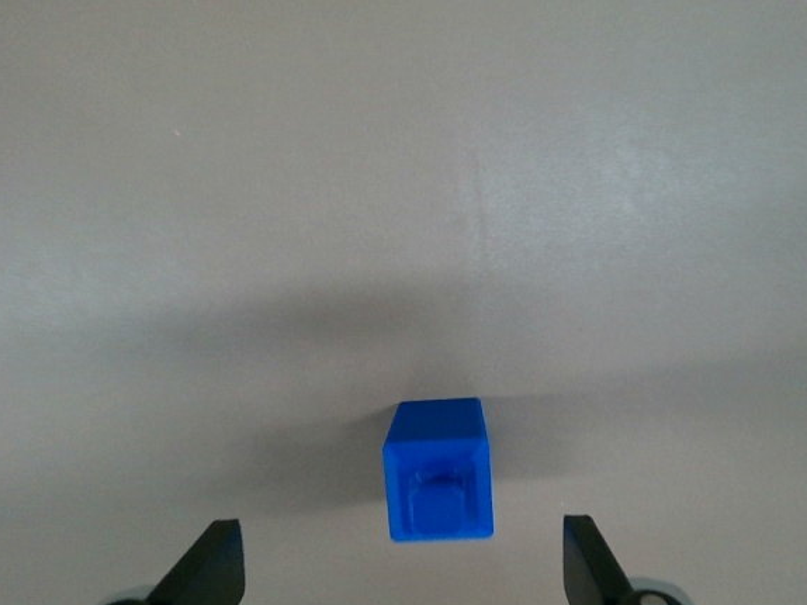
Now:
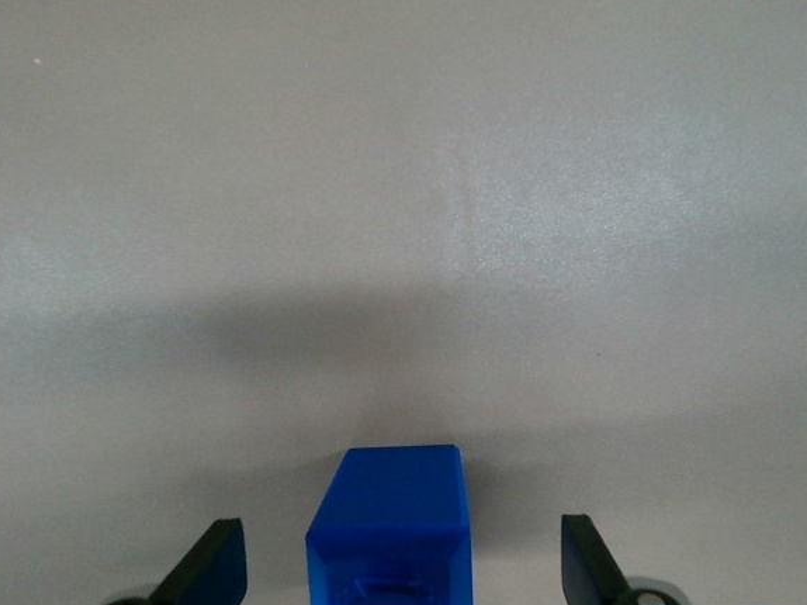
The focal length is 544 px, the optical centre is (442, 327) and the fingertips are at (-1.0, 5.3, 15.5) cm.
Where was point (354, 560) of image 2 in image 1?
[415, 460]
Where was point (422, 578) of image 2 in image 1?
[458, 472]
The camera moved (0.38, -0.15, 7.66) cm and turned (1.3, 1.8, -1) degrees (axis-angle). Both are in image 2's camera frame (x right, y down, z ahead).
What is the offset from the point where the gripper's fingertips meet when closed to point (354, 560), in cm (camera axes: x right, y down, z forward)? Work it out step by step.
Same point in image 1: (415, 460)
Lens distortion: small
Without the rotation = (415, 460) rotated by (-1.3, -1.8, 1) degrees = (395, 473)
Shift in y = 473 - 560 = -87 px
Pixels from centre = 473 - 327 = 146 px
Depth = (focal length · move down - pixels from centre · move ahead) / shift = (544 · (-0.15) - 146 · 7.66) / (-87) = (-81.6 - 1118.36) / (-87) = -1199.96 / (-87) = 13.8 cm
Right of the camera = (x - centre x) · depth / focal length = (354 - 442) · 13.8 / 544 = -2.2 cm
Down from the camera = (y - centre y) · depth / focal length = (560 - 327) · 13.8 / 544 = 5.9 cm
From the fingertips = (right, down, depth) - fingertips = (-2.2, 5.9, 13.8) - (-1.0, 5.3, 15.5) = (-1.2, 0.6, -1.7) cm
Would closing now pinch that exact spot? yes
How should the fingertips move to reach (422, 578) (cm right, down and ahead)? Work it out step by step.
Same point in image 1: (458, 472)
Lens distortion: small
Without the rotation = (458, 472) rotated by (-1.3, -1.8, 1) degrees = (438, 485)
Shift in y = 485 - 578 = -93 px
Pixels from centre = 485 - 327 = 158 px
Depth = (focal length · move down - pixels from centre · move ahead) / shift = (544 · (-0.15) - 158 · 7.66) / (-93) = (-81.6 - 1210.28) / (-93) = -1291.88 / (-93) = 13.9 cm
Right of the camera = (x - centre x) · depth / focal length = (422 - 442) · 13.9 / 544 = -0.5 cm
Down from the camera = (y - centre y) · depth / focal length = (578 - 327) · 13.9 / 544 = 6.4 cm
From the fingertips = (right, down, depth) - fingertips = (-0.5, 6.4, 13.9) - (-1.0, 5.3, 15.5) = (0.5, 1.1, -1.6) cm
Would closing now pinch that exact spot? yes
